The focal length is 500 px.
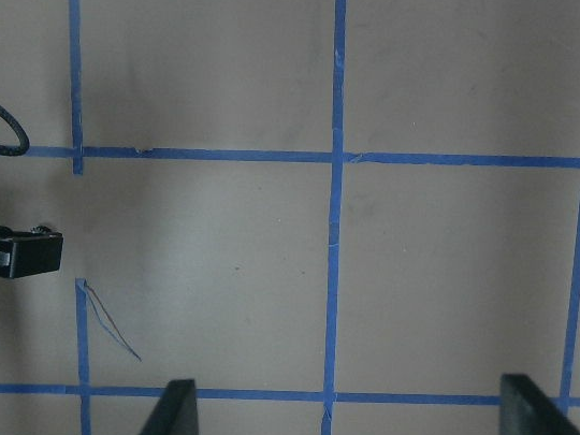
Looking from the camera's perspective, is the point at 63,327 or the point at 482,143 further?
the point at 63,327

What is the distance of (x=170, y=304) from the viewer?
1.637 feet

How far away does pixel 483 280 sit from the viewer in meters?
0.483

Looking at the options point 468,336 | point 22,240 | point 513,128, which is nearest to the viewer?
point 22,240

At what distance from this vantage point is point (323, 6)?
1.478ft

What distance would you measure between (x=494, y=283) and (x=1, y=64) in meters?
0.511

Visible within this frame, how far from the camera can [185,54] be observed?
462 millimetres

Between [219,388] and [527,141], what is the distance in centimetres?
38.6

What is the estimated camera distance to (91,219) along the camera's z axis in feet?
1.604

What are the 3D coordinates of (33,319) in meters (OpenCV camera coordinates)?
(-0.254, 0.101, 0.506)

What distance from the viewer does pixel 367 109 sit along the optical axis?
0.463 m

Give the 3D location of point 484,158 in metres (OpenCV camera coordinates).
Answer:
(0.184, -0.056, 0.465)

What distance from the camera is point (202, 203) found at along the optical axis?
0.483 m

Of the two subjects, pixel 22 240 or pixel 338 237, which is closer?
pixel 22 240

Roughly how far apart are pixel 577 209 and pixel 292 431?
35.7cm

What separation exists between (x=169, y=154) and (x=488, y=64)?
0.309m

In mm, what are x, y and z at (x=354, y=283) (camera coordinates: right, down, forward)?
(64, 64, 489)

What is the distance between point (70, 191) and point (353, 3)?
1.047 feet

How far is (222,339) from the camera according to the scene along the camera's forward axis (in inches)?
19.79

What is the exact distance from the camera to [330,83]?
461 millimetres

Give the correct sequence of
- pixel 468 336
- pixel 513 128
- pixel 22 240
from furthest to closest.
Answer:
pixel 468 336, pixel 513 128, pixel 22 240

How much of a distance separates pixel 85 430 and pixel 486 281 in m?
0.431
